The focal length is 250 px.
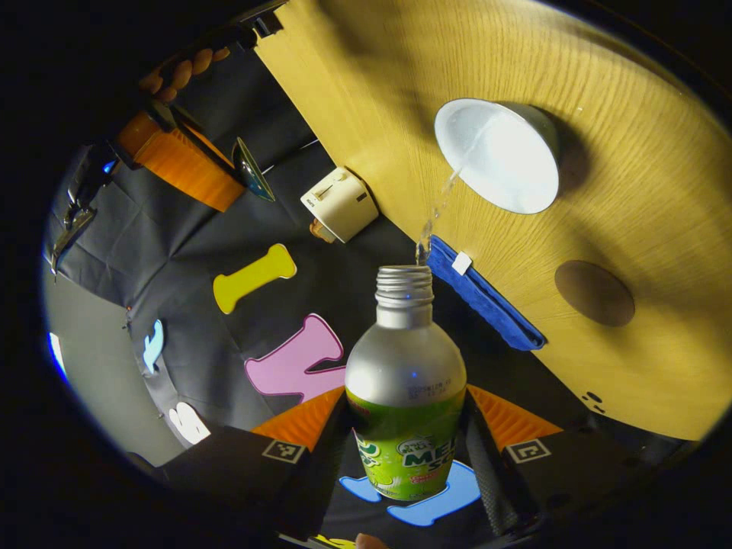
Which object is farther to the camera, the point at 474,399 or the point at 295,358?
the point at 295,358

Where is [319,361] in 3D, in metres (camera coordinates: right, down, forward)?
(-0.131, 0.255, 0.604)

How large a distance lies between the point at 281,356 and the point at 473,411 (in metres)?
0.646

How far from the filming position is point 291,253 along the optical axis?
2.779 ft

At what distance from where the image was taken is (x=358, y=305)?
67.8 centimetres

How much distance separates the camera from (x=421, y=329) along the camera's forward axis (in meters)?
0.103

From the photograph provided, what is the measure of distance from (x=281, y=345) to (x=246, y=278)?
36.4 centimetres

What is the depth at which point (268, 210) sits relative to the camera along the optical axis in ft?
3.350

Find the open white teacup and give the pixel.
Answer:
(499, 155)

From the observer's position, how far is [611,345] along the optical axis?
0.157 metres

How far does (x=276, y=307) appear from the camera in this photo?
755 millimetres

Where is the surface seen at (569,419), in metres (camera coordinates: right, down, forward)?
(0.463, 0.408, 0.334)

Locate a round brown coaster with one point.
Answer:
(594, 293)

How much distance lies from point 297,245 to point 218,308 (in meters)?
0.423

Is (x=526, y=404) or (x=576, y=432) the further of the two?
(x=526, y=404)

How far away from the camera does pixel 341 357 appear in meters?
0.595

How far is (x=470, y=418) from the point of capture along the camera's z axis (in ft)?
0.295

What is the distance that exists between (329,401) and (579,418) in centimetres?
66.0

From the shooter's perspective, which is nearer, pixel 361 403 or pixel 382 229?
pixel 361 403

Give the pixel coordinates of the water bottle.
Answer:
(405,374)
